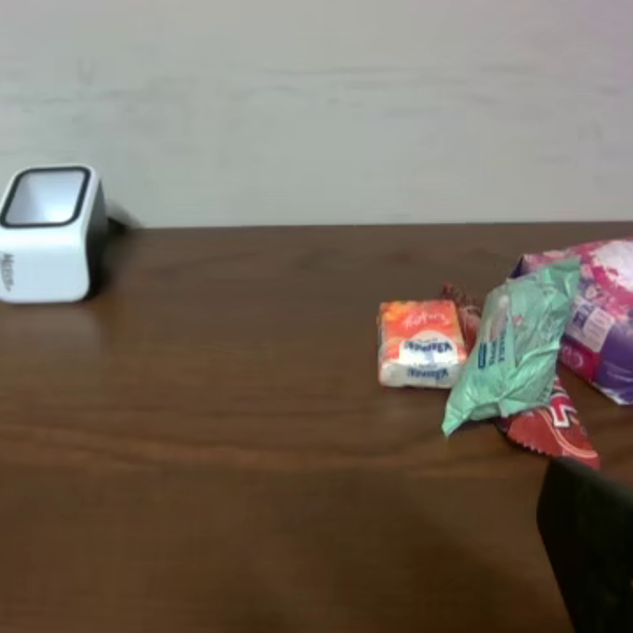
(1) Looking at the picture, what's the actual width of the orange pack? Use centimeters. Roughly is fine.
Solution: Around 5 centimetres, I'd say.
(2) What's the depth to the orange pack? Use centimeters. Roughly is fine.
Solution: Its depth is about 36 centimetres.
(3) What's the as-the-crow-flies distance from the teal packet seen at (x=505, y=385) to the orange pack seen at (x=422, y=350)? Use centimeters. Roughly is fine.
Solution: Estimated: 6 centimetres.
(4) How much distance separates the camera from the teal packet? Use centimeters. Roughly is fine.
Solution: I'd say 31 centimetres.
